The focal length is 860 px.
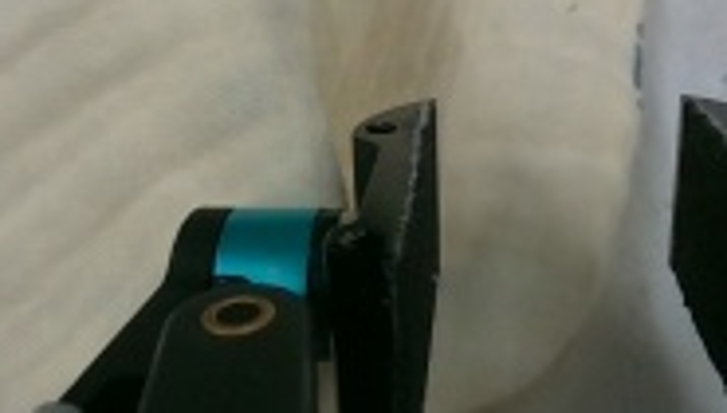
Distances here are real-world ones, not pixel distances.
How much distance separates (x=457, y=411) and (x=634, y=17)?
0.210 ft

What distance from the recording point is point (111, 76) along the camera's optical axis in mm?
172

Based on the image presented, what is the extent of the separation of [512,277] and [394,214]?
0.131ft

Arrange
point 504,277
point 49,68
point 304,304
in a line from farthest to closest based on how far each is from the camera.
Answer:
1. point 49,68
2. point 504,277
3. point 304,304

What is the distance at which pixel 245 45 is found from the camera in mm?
158

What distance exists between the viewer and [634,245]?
12.0 cm

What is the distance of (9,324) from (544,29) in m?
0.108

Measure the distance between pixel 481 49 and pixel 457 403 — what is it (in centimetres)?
5.1

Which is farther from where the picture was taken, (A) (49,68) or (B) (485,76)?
(A) (49,68)

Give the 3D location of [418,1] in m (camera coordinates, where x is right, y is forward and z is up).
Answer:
(0.010, 0.145, 0.035)

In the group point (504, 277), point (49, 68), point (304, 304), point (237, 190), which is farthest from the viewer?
point (49, 68)

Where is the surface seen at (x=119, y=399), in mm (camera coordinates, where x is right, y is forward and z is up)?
(-19, 73, -15)

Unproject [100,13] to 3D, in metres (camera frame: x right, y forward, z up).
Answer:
(-0.051, 0.173, 0.038)

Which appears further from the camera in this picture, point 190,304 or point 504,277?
point 504,277

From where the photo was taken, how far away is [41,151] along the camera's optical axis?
0.174 meters

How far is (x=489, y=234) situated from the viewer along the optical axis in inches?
4.44

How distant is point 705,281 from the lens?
0.277ft

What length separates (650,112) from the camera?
0.122 metres

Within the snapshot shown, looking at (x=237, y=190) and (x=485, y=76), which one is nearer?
(x=485, y=76)

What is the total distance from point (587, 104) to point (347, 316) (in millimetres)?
59

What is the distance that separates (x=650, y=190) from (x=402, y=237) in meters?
0.061

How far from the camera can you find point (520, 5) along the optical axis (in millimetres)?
127

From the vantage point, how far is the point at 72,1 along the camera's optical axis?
0.571ft
